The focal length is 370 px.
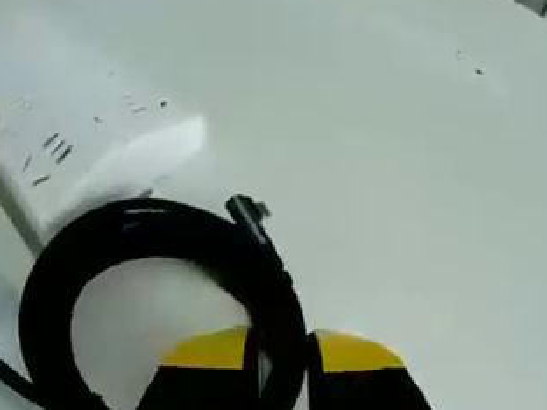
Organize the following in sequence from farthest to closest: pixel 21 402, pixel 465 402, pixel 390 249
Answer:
pixel 390 249 → pixel 465 402 → pixel 21 402

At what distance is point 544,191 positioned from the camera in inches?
9.23

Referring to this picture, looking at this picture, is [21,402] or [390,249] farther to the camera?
[390,249]

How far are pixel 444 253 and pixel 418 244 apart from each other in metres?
0.016

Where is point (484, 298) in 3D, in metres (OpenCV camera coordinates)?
(0.110, 0.052, 0.169)

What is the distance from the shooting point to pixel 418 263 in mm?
177

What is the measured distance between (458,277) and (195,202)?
139 mm

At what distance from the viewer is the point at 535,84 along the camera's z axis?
1.125ft

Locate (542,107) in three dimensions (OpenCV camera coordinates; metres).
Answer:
(0.289, -0.099, 0.313)

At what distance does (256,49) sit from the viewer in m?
0.269

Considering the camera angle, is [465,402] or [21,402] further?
[465,402]

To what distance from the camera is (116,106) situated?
0.520ft

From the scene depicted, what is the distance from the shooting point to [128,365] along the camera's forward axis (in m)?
0.123

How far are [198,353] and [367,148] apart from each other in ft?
0.551

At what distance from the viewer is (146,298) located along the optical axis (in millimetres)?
142

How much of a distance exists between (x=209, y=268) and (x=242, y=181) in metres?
0.055

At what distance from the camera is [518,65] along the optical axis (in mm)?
364

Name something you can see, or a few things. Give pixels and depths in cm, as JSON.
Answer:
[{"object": "white desk", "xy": [467, 158], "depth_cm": 23.8}, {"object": "white power strip", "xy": [72, 113], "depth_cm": 15.3}]
